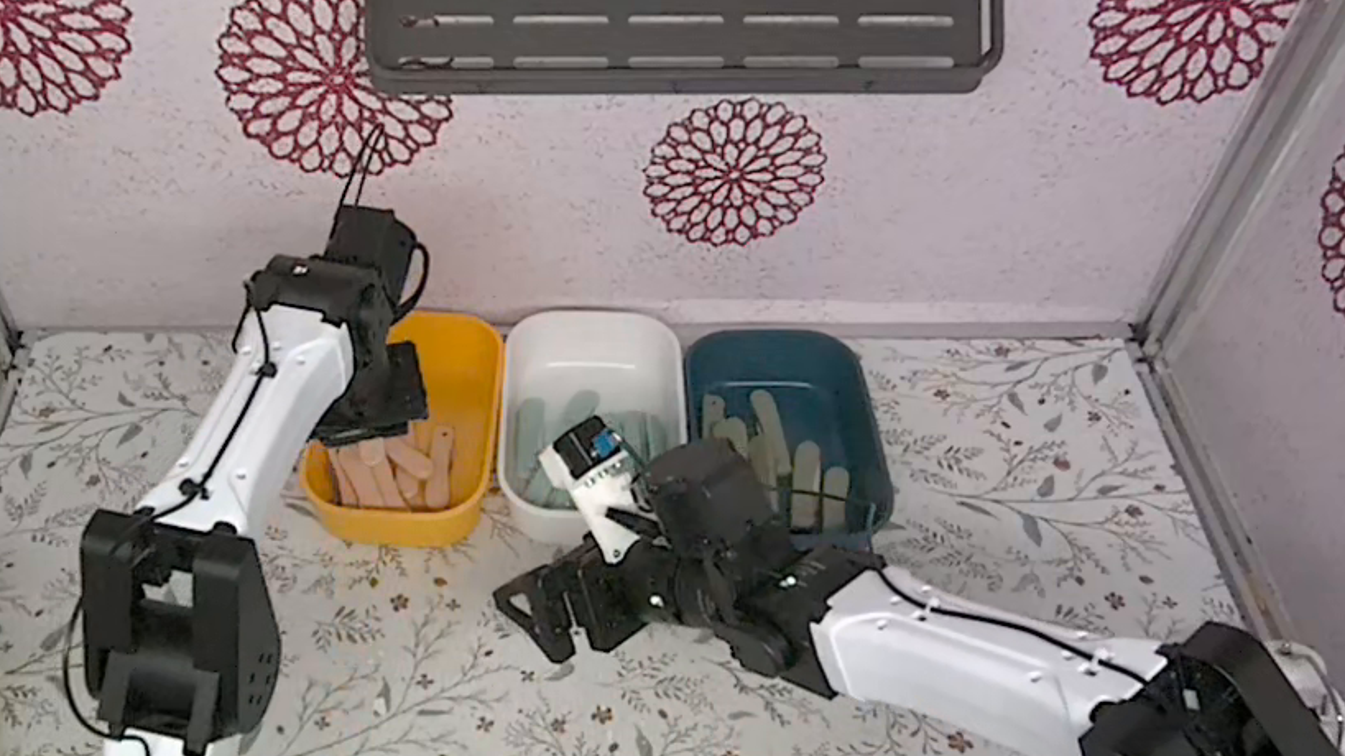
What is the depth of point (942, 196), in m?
1.17
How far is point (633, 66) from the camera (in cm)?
95.5
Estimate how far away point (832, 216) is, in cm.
118.6
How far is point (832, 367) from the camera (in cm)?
114.7
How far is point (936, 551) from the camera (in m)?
1.08
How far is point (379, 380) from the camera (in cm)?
88.8
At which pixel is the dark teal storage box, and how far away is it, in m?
(822, 383), 1.163 m
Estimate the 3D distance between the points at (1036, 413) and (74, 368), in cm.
94.0
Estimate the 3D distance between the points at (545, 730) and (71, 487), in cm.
49.5
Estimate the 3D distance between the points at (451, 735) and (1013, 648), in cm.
50.1
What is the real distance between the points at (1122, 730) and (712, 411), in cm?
69.1
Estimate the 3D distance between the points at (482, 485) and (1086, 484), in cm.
55.7
